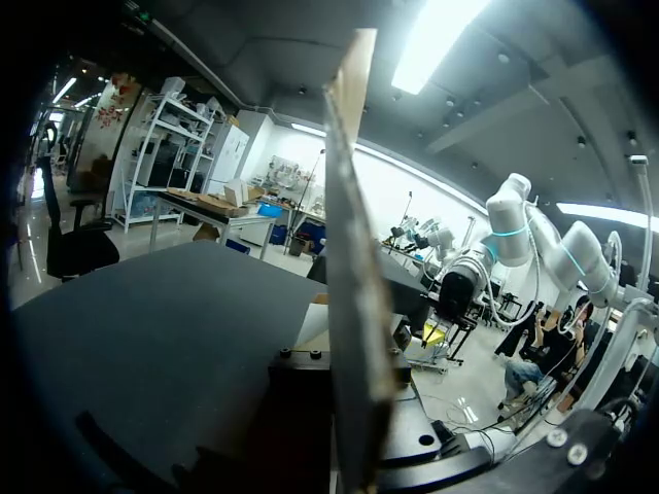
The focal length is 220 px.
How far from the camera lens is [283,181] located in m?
4.557

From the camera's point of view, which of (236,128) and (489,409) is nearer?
(489,409)

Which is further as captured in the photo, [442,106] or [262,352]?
[442,106]

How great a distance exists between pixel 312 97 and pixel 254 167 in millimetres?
2042

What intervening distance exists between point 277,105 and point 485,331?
641.5 cm

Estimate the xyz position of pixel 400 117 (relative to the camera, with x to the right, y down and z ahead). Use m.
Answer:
(1.210, -2.714, 3.562)

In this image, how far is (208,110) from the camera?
7.681ft

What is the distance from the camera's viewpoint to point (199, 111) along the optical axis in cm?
211.2

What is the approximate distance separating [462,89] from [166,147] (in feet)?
12.888

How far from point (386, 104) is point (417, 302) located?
12.104ft

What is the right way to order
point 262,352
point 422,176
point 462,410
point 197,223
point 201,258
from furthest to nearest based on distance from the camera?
1. point 422,176
2. point 197,223
3. point 462,410
4. point 201,258
5. point 262,352

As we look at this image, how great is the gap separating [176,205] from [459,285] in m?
1.655

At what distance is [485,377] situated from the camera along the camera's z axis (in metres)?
1.750

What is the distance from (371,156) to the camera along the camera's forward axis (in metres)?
4.585

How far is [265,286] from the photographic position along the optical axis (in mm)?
558

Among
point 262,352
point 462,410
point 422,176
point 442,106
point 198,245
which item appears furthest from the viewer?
point 422,176

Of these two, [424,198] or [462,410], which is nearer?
[462,410]

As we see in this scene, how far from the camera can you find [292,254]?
12.405 ft

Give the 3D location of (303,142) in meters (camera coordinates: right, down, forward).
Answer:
(-0.821, -2.585, 4.482)

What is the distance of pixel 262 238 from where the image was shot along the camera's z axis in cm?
367.2

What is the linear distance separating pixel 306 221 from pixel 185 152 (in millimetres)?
2661

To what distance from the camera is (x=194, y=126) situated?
2282mm

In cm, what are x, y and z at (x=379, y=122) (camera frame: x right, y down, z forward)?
(89.0, -289.6, 408.2)
